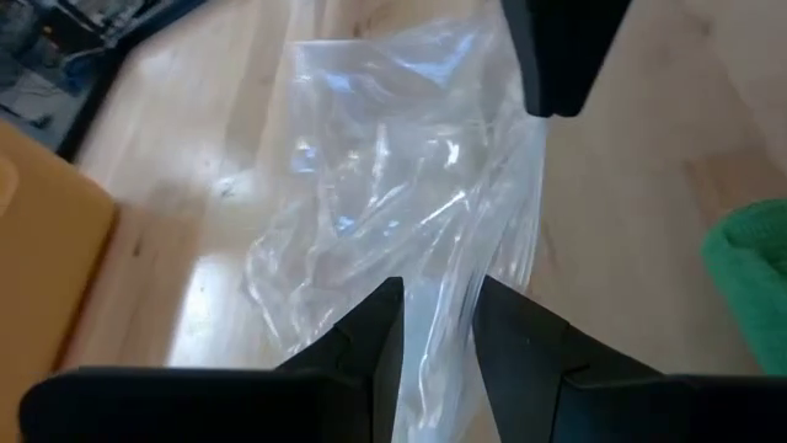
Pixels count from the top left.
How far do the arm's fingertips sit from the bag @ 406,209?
0.098 m.
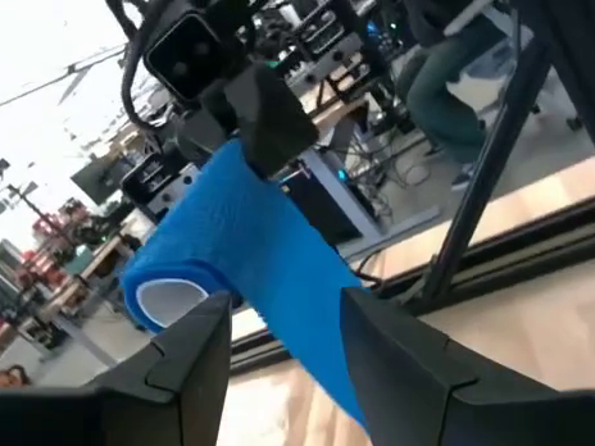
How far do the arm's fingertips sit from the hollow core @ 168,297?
0.044 m.
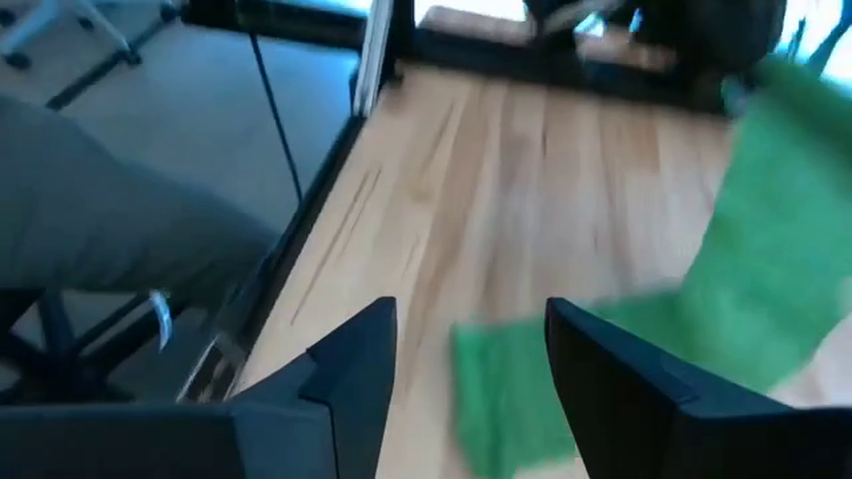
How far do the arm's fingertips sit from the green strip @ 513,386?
0.205 m.
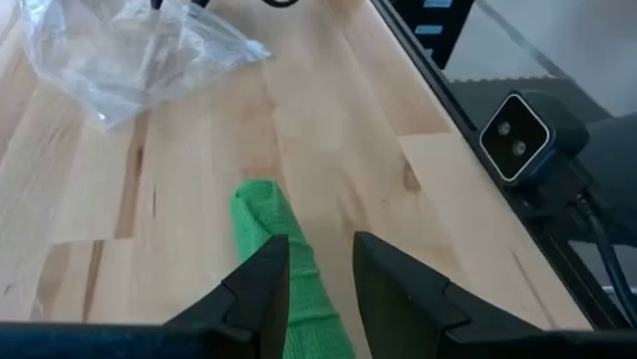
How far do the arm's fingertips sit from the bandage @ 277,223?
0.077 m.
